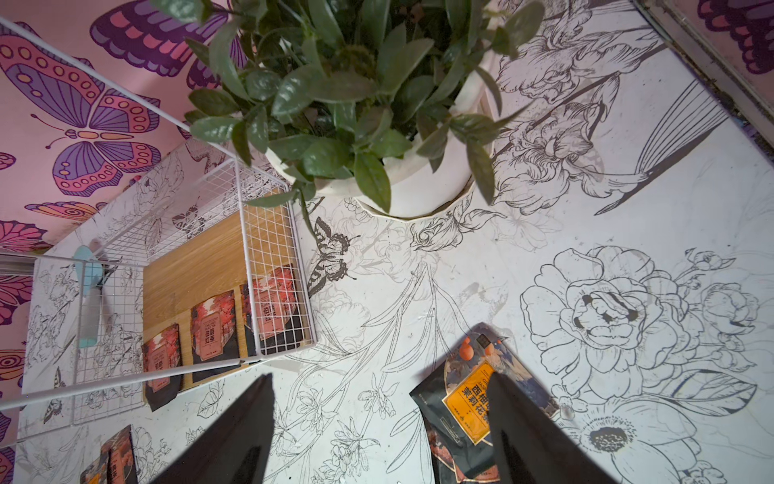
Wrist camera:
Question: Along the gripper's pointing direction, would the potted plant seen at x=356, y=86 lie beyond a 3 centimetres advance?
Answer: yes

Question: By how much, and which way, is the potted plant seen at x=356, y=86 off to the side of the gripper?
Answer: left by 1.0 centimetres

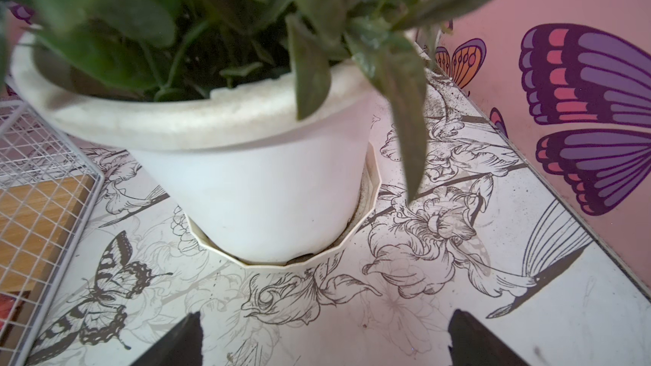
Question: By how much, and which way, is the round white plant pot seen at x=262, y=175 off to the side of the gripper?
Answer: left by 2.5 centimetres

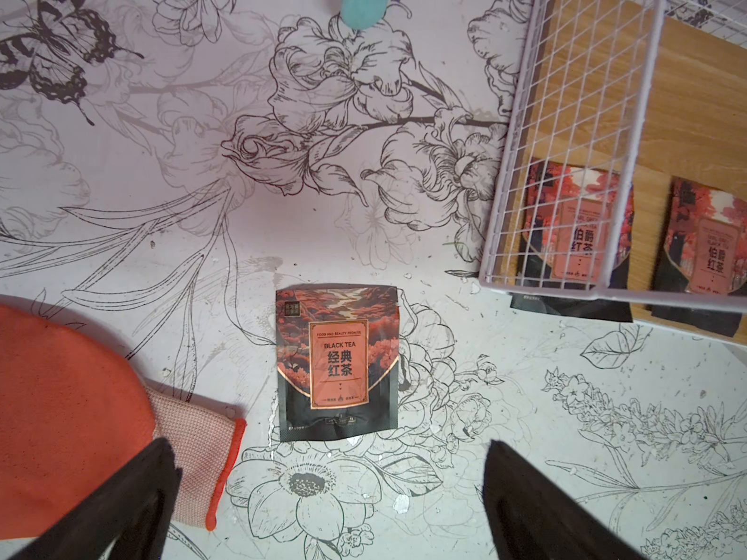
Question: By how much, and which way, is the orange glove seen at x=32, y=400 off to the side of the gripper?
Answer: left by 15.8 centimetres

